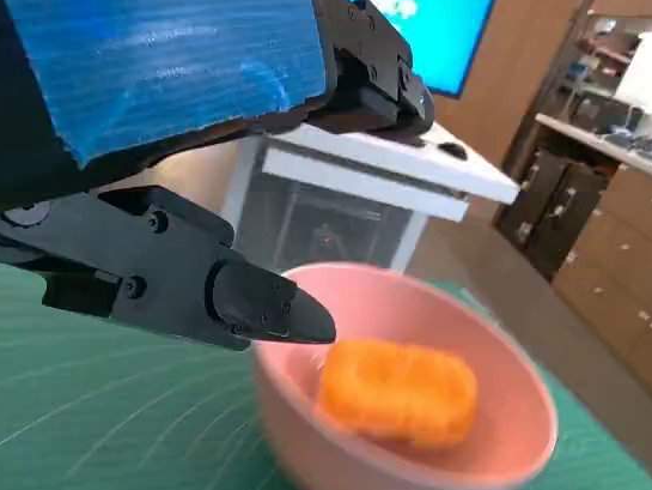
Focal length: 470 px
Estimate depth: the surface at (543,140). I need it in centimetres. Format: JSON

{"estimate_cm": 345.3}

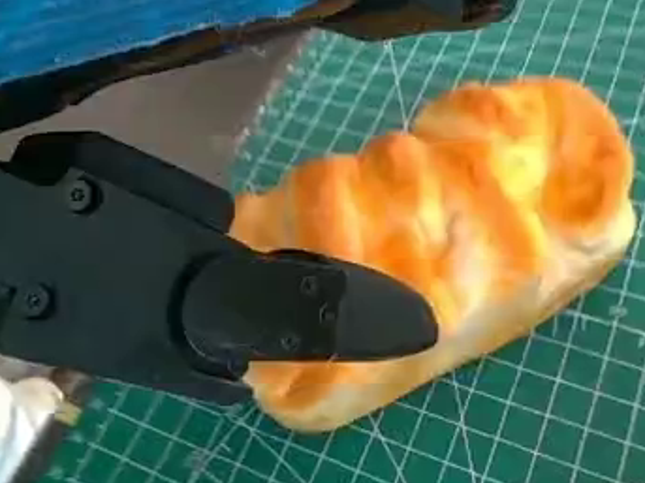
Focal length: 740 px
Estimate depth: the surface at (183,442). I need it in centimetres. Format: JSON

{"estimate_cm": 19.3}

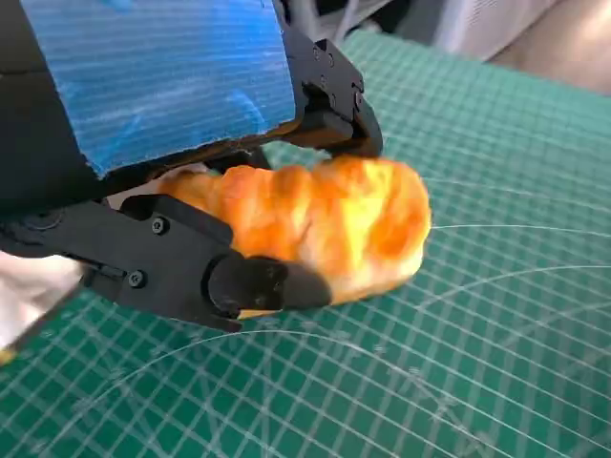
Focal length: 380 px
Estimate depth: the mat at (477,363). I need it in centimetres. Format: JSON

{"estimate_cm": 14.5}

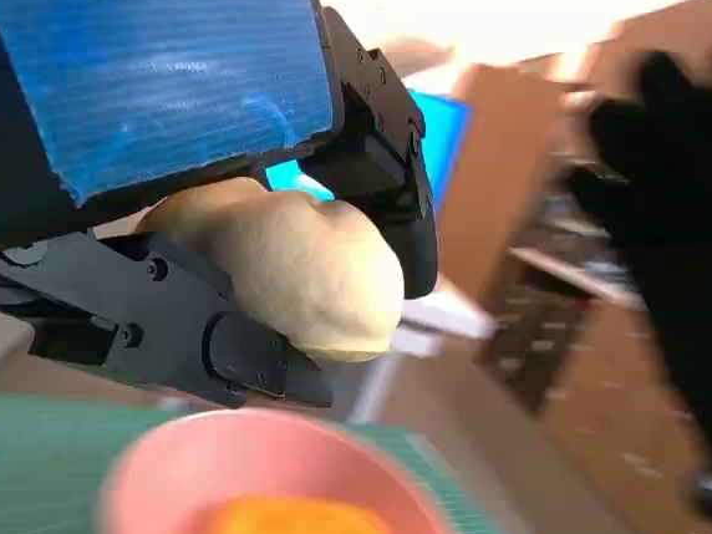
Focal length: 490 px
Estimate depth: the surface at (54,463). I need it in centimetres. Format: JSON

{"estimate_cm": 35.3}

